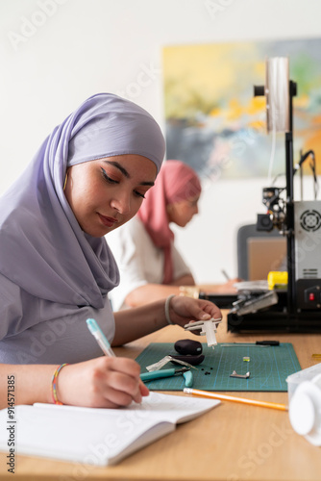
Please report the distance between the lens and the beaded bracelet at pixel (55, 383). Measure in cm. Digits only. 130.3
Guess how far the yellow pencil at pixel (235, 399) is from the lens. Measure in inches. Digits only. 52.5
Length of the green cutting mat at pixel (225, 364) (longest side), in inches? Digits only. 11.1
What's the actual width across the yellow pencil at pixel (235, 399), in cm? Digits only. 0.6
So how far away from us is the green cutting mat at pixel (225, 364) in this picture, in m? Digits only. 1.570
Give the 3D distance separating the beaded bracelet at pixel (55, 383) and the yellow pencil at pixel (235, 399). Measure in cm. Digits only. 27.7
